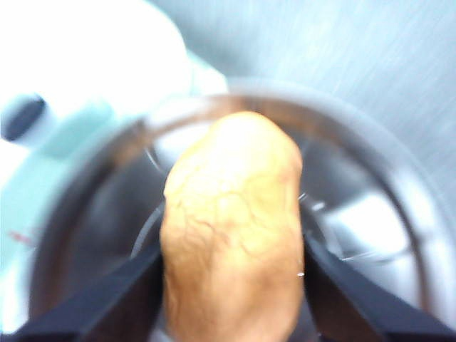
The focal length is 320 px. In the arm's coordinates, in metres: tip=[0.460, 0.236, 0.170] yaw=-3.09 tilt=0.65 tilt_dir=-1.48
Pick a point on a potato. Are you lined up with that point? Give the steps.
Potato: at (231, 236)
Where the gripper would land if it went straight down: (236, 247)
Error right in the image ≈ -0.001 m
Error up in the image ≈ 0.002 m
Image right, in the arm's axes = (cos(yaw), sin(yaw)) = (cos(-3.09), sin(-3.09)) = (-0.999, -0.052)
Image up, in the arm's axes = (-sin(yaw), cos(yaw)) = (0.052, -0.999)
Move = error right × image right + error up × image up = -0.001 × (-0.999, -0.052) + 0.002 × (0.052, -0.999) = (0.001, -0.002) m
Goal = tip + move = (0.460, 0.236) + (0.001, -0.002) = (0.461, 0.234) m
Length of the move = √(0.001² + (-0.002)²) = 0.002 m
Lined up (within 0.02 m)? 0.002 < 0.02, so yes
